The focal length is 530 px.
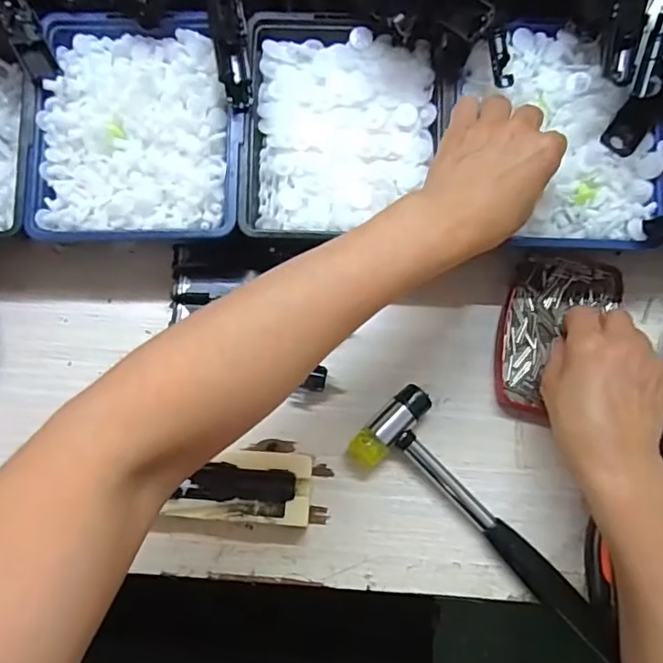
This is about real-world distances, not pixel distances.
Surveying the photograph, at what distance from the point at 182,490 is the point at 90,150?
0.243 meters

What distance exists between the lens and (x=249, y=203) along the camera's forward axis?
1.197ft

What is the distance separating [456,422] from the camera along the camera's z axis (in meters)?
0.380

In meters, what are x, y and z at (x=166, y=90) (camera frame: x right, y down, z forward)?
(-0.114, -0.166, 0.366)

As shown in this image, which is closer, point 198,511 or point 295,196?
point 198,511

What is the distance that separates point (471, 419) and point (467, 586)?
0.361ft

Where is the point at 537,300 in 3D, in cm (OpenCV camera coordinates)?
(15.3, -2.3, 39.8)

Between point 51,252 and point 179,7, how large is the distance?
0.204m

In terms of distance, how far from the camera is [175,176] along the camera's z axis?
36.6 cm

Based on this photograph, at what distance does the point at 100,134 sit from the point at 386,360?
0.258 metres

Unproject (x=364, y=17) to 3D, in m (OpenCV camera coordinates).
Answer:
(0.023, -0.223, 0.379)

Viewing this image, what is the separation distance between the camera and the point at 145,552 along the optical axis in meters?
0.347

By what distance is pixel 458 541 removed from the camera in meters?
0.356

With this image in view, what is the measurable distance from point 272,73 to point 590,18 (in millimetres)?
215

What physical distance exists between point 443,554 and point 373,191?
0.253 m

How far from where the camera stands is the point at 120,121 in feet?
1.190

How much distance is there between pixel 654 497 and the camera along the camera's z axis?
0.969 ft

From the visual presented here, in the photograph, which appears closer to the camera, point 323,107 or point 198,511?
point 198,511

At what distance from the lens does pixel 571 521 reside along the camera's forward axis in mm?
357

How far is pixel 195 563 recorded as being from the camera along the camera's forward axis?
0.351 m
